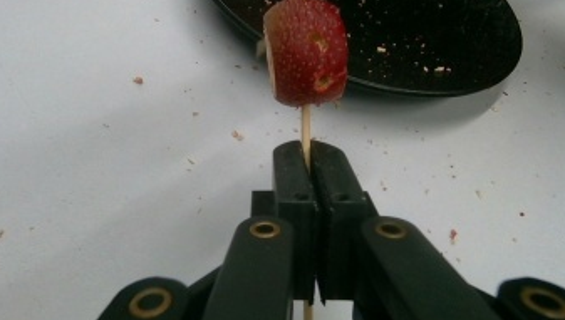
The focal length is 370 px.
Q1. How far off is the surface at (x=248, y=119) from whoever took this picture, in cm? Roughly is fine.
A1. approx. 17 cm

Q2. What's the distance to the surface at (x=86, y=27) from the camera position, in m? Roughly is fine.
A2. approx. 0.18 m

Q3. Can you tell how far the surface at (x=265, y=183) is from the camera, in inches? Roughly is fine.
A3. approx. 6 in

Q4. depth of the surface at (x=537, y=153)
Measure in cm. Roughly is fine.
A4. approx. 20 cm

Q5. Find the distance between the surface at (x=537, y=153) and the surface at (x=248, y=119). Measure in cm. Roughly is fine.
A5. approx. 16 cm

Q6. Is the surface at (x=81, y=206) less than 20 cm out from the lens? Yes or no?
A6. yes

